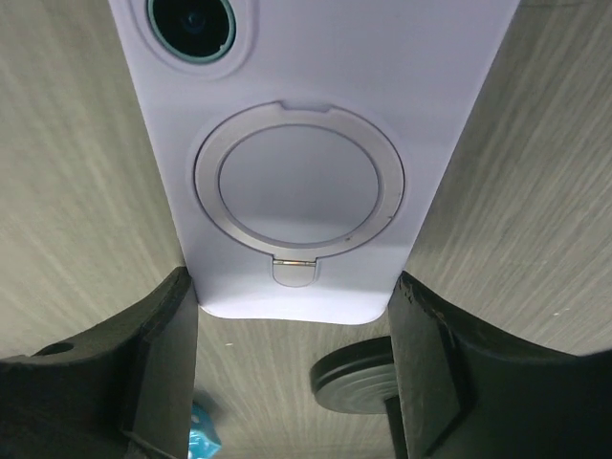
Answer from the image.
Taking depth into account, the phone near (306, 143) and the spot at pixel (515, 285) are 14.2 centimeters apart.
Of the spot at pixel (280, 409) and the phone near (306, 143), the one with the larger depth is the spot at pixel (280, 409).
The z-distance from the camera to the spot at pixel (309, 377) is 25.7 centimeters.
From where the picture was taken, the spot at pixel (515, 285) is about 18.1 centimeters away.
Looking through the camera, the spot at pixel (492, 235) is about 14.8 centimeters away.
